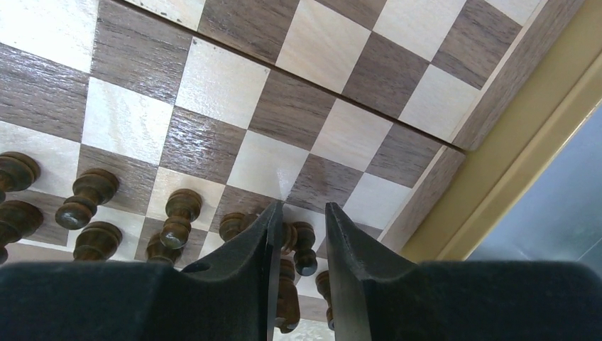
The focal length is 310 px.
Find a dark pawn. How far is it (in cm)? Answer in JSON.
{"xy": [96, 182], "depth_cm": 12.7}
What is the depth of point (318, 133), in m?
0.140
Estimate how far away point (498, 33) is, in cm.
13.1
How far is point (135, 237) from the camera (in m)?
0.154
